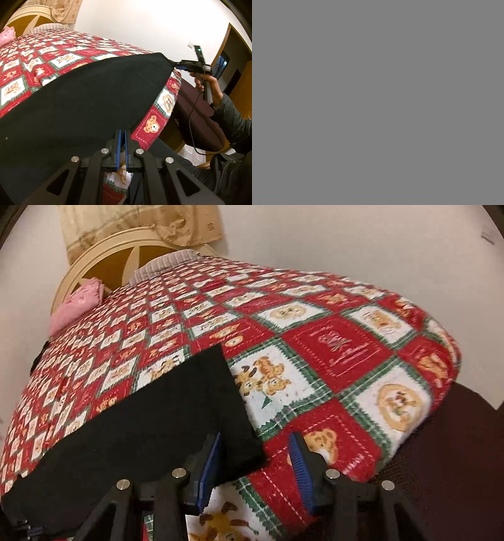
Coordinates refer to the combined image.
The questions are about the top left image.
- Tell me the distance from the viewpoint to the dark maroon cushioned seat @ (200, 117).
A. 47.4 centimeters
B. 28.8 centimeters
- B
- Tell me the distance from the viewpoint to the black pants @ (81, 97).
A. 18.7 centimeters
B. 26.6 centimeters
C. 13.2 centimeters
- C
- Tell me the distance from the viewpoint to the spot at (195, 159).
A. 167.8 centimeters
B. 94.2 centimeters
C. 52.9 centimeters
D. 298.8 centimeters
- B
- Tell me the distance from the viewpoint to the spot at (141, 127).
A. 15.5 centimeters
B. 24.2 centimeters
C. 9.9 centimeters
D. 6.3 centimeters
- A
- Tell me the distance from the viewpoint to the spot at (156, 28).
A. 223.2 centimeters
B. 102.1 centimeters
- B
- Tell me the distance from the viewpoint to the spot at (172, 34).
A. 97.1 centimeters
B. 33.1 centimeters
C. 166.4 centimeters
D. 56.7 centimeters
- A
